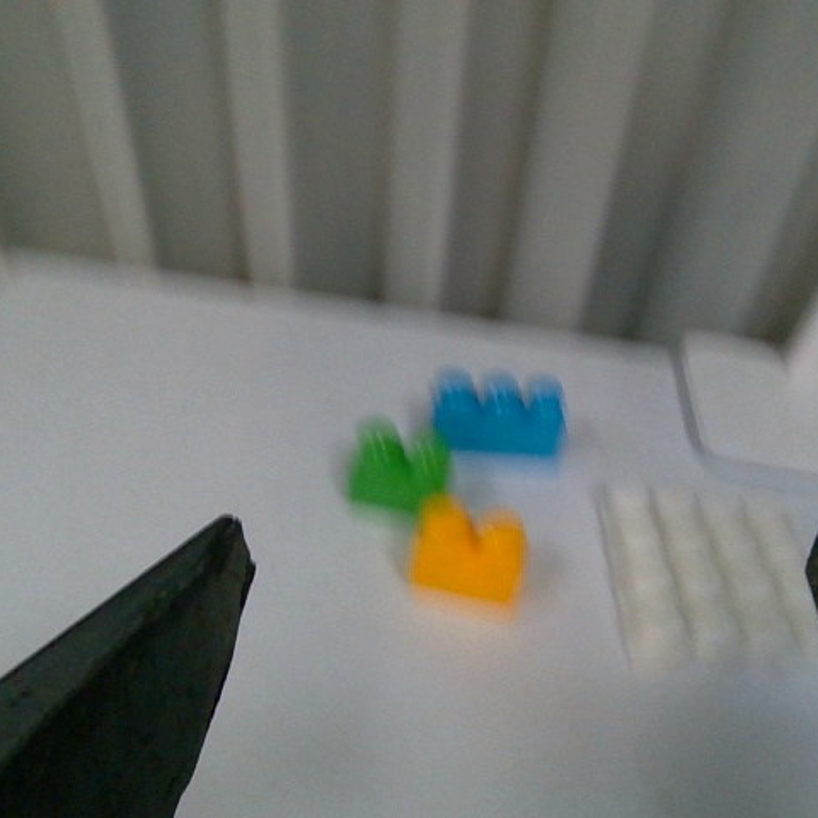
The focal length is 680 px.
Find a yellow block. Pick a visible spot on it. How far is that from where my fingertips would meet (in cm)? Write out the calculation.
Where the fingertips would meet: pixel (525, 541), depth ≈ 10.2 cm
Yellow block: pixel (467, 551), depth ≈ 38.0 cm
Ahead = object depth − fingertip depth = 38.0 − 10.2 = 27.8 cm
Right of the fingertips ≈ -0.4 cm
Down from the fingertips ≈ 5.6 cm
Total distance = √(ahead² + right² + down²) = √(27.8² + (-0.4)² + 5.6²) = 28.4 cm
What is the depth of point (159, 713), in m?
0.076
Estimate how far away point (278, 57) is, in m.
0.551
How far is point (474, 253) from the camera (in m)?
0.676
